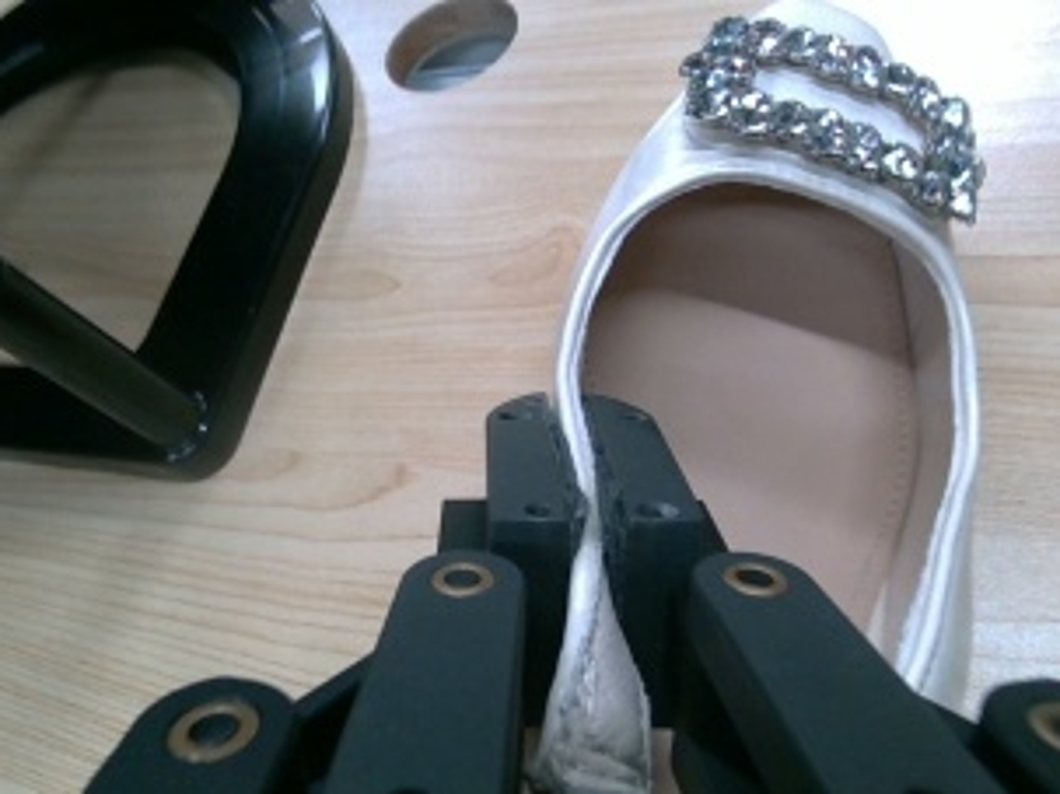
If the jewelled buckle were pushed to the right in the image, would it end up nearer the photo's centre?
no

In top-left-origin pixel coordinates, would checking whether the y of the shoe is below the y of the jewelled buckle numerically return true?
no

